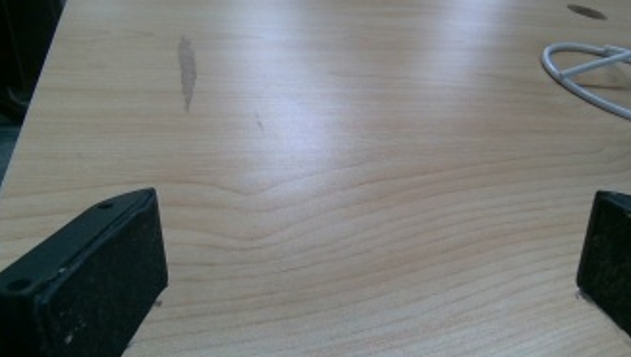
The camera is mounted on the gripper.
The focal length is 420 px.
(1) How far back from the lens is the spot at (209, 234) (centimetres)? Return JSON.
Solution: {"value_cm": 15.8}
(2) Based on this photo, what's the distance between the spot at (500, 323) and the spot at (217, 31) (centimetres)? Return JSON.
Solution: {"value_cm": 25.6}
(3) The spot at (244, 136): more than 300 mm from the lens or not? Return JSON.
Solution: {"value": false}
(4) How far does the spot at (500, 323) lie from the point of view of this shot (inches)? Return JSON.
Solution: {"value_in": 5.7}
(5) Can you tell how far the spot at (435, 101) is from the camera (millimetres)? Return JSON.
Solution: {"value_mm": 266}
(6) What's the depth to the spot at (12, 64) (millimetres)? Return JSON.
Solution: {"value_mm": 1200}
